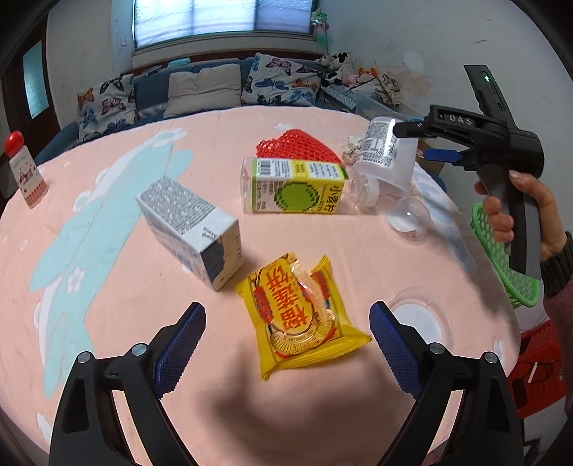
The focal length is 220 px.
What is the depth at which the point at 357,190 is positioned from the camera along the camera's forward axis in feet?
0.851

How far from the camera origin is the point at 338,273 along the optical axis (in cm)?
21.4

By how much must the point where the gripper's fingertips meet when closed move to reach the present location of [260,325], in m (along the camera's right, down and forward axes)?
(-0.019, 0.026, 0.027)

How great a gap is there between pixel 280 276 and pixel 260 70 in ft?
5.919

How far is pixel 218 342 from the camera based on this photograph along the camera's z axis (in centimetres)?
16.4

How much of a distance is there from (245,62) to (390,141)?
178.8 centimetres

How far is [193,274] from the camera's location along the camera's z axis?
0.660 ft

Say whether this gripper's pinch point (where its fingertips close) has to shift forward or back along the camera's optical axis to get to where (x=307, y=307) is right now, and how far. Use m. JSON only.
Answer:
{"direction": "forward", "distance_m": 0.020}

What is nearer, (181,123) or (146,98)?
(181,123)

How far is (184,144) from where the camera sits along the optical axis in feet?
1.166

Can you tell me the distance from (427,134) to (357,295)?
0.575ft

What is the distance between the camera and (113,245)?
21.3cm

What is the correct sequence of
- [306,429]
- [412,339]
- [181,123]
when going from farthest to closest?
[181,123] > [306,429] > [412,339]

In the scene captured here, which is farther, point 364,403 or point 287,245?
point 287,245

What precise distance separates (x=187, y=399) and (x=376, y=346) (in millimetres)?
167

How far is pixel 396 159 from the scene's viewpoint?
22.8 cm

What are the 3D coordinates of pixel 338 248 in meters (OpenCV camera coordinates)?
(0.057, 0.004, 0.234)

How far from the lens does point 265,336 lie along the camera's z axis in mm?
152

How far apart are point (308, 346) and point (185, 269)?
0.459 feet

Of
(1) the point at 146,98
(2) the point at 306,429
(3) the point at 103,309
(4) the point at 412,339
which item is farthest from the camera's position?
(1) the point at 146,98

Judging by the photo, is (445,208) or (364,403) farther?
(445,208)

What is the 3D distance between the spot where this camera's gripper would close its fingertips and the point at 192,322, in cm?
5.7

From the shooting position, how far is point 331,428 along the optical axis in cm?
12.4

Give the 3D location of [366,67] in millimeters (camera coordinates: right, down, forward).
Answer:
(638, -1395, 1244)

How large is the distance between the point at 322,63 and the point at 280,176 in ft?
6.477

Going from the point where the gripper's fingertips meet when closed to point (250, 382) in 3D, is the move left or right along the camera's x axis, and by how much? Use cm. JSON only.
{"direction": "left", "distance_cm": 2.7}

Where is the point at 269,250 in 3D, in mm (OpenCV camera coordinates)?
(-16, 7, 223)
